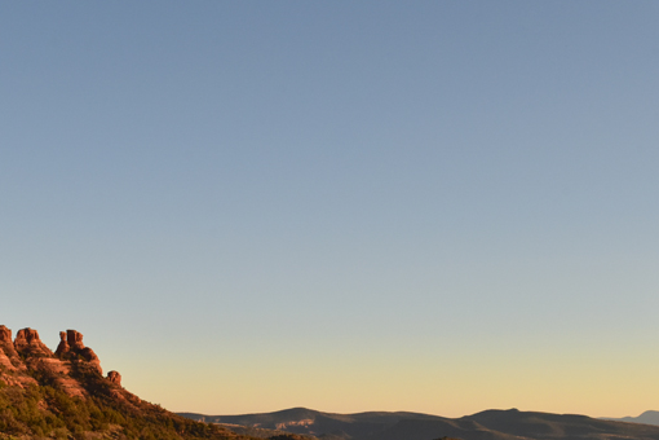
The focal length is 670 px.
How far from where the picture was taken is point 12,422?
118 feet

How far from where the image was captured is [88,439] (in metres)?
38.9

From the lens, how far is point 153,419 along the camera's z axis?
65.7 metres

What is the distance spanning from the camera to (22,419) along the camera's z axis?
37761 mm

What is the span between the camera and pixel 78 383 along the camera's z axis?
7279 centimetres
